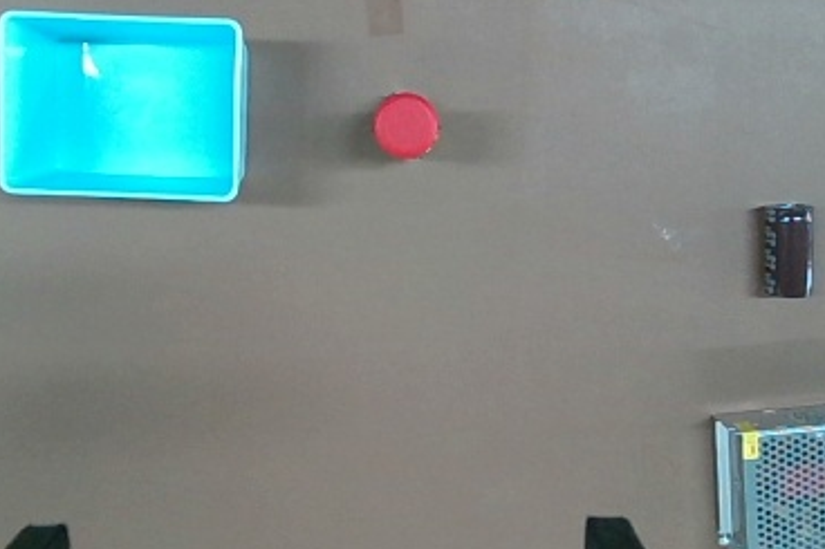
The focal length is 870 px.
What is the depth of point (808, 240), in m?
0.581
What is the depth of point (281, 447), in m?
0.610
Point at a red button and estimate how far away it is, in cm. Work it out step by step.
Location: (409, 124)
Edges: (373, 125), (440, 125)
Size in the image = 440 − 373 = 67 px
Physical size ≈ 4.0 cm
Depth = focal length × physical size ÷ size in the image = 870 × 4.0 ÷ 67 = 51.9 cm
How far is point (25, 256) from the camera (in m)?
0.595
